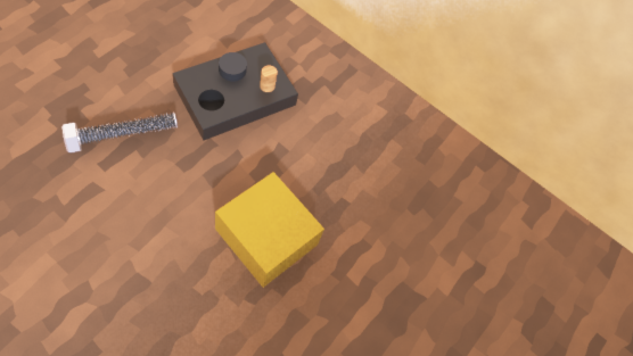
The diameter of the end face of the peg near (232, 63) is 3 centimetres.
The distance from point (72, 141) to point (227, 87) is 15 centimetres.
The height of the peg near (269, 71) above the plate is 2 centimetres.
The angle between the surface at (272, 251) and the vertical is 90°.
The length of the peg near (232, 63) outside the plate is 1 centimetre.
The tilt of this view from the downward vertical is 29°.
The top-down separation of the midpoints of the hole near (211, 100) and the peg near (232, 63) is 4 centimetres.
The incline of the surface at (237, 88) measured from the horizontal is 0°.
